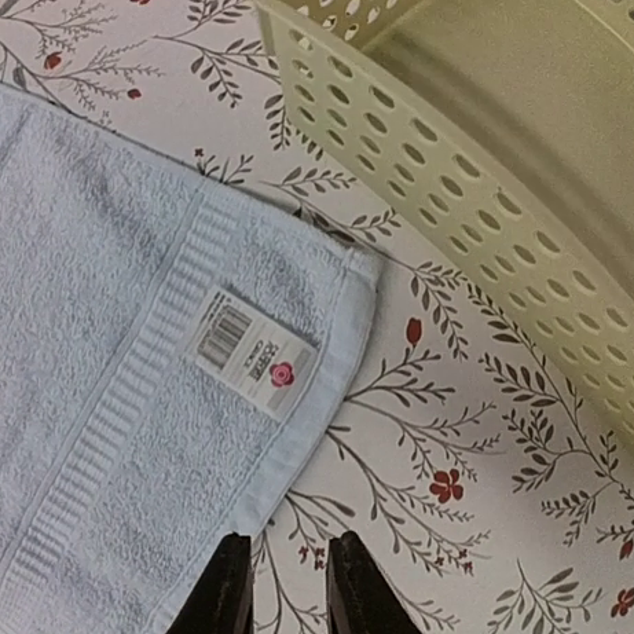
How far apart are the fingertips and the towel located at column 50, row 462, in centimetres?
Around 13.0 cm.
How far do I shift left or right to line up with the label located at column 242, row 348, in centimetres?
Left by 1.6 cm.
would 6 cm of forward travel leave the gripper short of the label located at column 242, row 348
Write 1 for yes and 0 for no.
1
